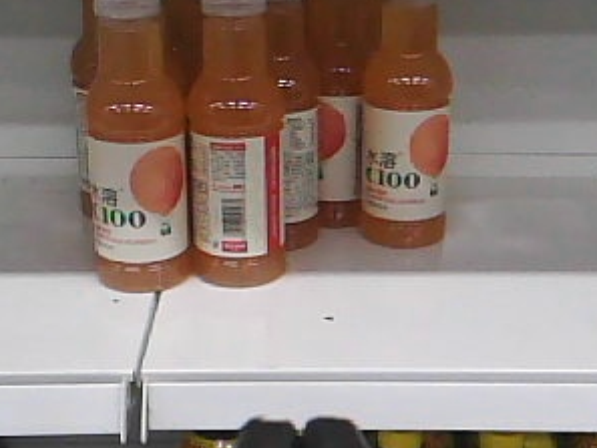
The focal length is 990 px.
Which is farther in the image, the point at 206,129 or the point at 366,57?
the point at 366,57

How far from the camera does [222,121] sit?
24.93 inches

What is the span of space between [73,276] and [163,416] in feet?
0.535

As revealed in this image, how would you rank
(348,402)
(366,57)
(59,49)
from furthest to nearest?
1. (59,49)
2. (366,57)
3. (348,402)

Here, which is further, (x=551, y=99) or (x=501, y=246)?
(x=551, y=99)

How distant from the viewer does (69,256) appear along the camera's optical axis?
0.721 metres

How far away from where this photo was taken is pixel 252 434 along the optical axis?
10.8 centimetres

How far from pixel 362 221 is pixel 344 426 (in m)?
0.649

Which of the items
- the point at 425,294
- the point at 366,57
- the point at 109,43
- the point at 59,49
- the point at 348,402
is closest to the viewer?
the point at 348,402

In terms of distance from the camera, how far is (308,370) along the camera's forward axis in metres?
0.576

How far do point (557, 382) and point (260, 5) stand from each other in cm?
29.1

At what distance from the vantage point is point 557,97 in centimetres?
87.2

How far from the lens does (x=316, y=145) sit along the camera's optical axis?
0.722 meters

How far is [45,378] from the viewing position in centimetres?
57.2

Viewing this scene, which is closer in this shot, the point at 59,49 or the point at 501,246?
the point at 501,246

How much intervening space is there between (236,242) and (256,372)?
0.383 feet

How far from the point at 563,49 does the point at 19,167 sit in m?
0.484

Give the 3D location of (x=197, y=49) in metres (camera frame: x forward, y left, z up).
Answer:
(0.662, 0.067, 0.116)

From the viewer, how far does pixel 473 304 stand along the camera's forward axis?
2.147ft

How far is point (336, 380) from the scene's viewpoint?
0.572m

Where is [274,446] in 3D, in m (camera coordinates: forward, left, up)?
(0.107, 0.003, -0.024)

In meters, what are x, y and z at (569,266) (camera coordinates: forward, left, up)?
(0.711, -0.193, -0.030)

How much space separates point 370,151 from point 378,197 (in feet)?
0.116
